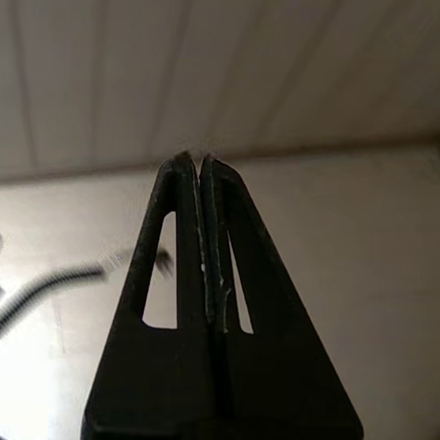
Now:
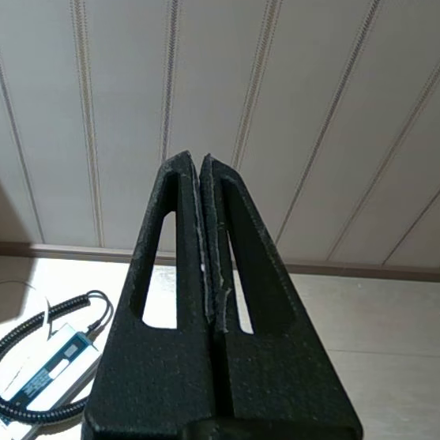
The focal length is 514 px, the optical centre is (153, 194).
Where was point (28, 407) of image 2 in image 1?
out of view
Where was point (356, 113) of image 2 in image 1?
[208, 9]
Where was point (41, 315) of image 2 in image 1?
out of view
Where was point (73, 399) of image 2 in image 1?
out of view
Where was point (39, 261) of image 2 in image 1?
out of view
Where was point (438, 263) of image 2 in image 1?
[295, 139]
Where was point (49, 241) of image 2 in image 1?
out of view
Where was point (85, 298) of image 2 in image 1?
out of view
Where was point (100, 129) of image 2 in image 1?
out of view
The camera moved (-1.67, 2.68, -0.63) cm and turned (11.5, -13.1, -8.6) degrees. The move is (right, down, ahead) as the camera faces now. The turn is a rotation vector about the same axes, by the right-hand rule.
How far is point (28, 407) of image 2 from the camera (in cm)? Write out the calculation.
Same point in image 1: out of view, so can't triangulate
Depth: about 91.8 cm
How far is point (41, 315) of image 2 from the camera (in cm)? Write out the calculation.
Same point in image 1: out of view, so can't triangulate
Depth: about 107.0 cm
